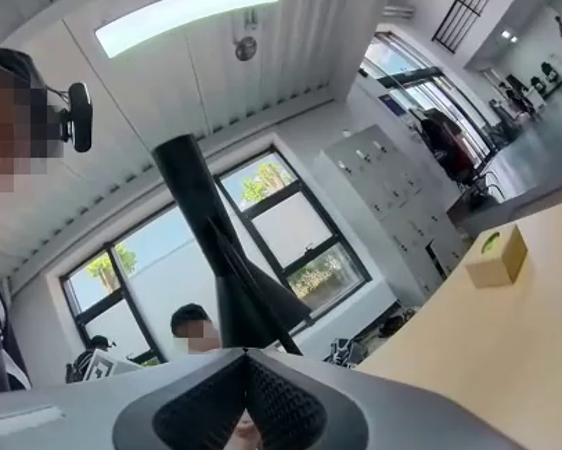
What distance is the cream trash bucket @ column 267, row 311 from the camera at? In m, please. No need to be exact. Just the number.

not found

